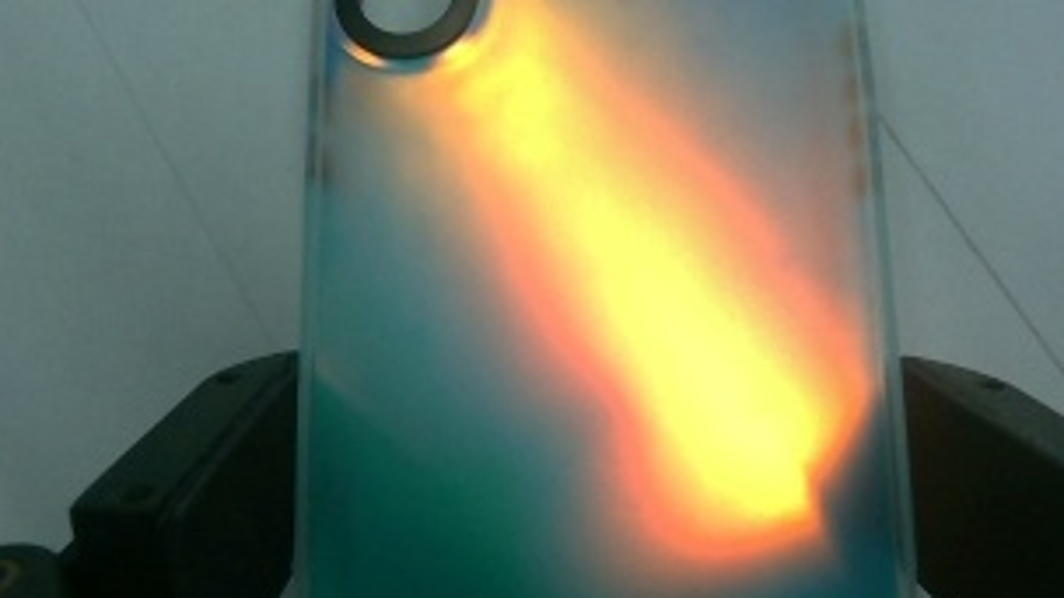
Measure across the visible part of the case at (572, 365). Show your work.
Actual size ≈ 6.4 cm
Edge pixels: (310, 370), (890, 360)
Size in pixels = √((890 - 310)² + (370 - 360)²) = 580 px
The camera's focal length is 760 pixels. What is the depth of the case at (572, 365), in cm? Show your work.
Depth = focal length × actual size / size in pixels = 760 × 6.4 / 580 = 8.4 cm
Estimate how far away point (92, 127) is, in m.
0.112
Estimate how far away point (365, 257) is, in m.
0.087
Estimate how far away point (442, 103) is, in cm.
8.7
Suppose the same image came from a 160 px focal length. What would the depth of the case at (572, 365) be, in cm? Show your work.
Depth = focal length × actual size / size in pixels = 160 × 6.4 / 580 = 1.8 cm
